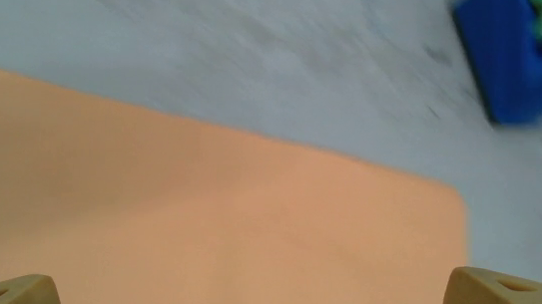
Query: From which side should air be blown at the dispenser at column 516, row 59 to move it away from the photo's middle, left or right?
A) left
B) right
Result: A
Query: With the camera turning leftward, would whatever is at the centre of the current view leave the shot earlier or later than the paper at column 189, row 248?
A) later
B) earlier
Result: B
